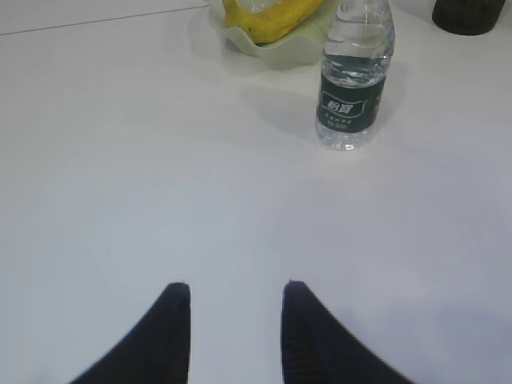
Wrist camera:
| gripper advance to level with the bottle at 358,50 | 28.9 centimetres |
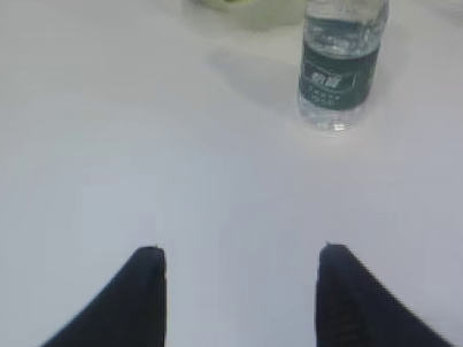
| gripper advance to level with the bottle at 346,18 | 29.8 centimetres |
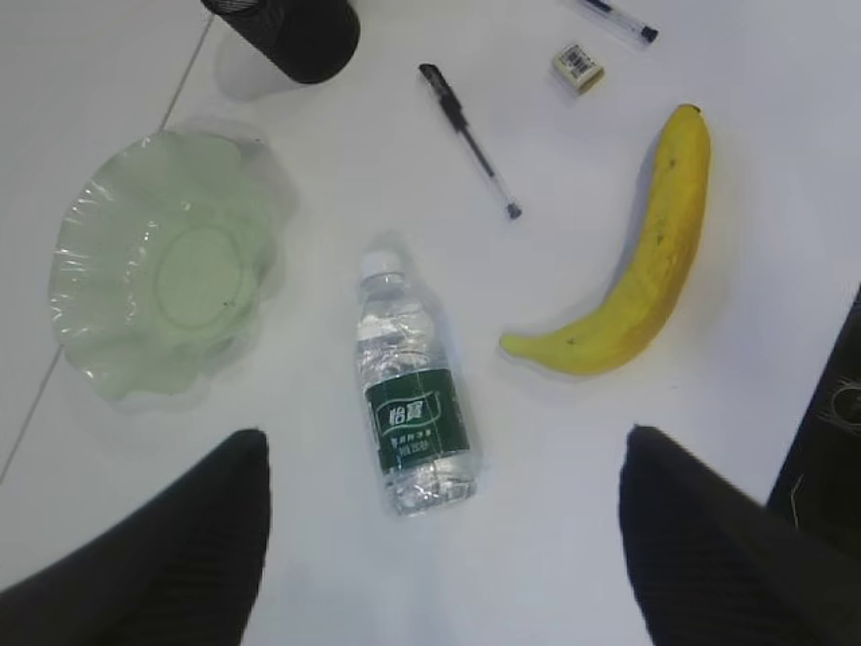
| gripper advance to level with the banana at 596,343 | 27.0 centimetres |
